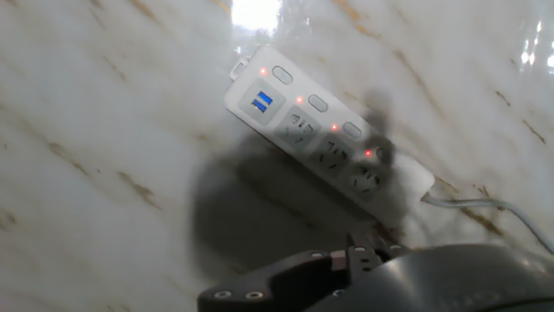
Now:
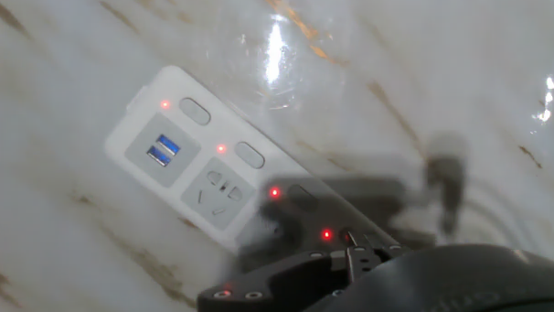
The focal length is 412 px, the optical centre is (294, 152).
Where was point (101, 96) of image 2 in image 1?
[211, 65]
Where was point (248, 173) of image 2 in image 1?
[316, 115]
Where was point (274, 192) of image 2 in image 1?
[334, 127]
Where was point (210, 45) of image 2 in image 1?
[285, 26]
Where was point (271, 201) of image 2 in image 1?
[332, 133]
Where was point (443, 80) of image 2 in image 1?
[446, 46]
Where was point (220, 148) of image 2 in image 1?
[299, 99]
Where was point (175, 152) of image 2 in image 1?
[269, 102]
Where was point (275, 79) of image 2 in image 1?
[331, 50]
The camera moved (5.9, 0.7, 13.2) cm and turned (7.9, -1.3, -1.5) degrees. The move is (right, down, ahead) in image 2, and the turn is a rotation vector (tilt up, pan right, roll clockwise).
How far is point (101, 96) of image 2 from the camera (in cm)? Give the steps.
In image 1: (211, 65)
Lens distortion: small
With the camera's turn undone = (211, 65) rotated by (-7.9, 1.3, 1.5) degrees = (224, 121)
Shift in x = 224 - 101 = 123 px
Pixels from centre = 224 - 294 = -70 px
Depth = (focal length * move right - pixels from centre * move ahead) / shift = (412 * 5.9 - (-70) * 13.2) / 123 = (2430.8 - (-924)) / 123 = 3354.8 / 123 = 27.3 cm
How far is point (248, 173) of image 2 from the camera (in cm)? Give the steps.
In image 1: (316, 115)
Lens distortion: small
With the camera's turn undone = (316, 115) rotated by (-7.9, 1.3, 1.5) degrees = (326, 173)
Shift in x = 326 - 248 = 78 px
Pixels from centre = 326 - 294 = 32 px
Depth = (focal length * move right - pixels from centre * move ahead) / shift = (412 * 5.9 - 32 * 13.2) / 78 = (2430.8 - 422.4) / 78 = 2008.4 / 78 = 25.7 cm
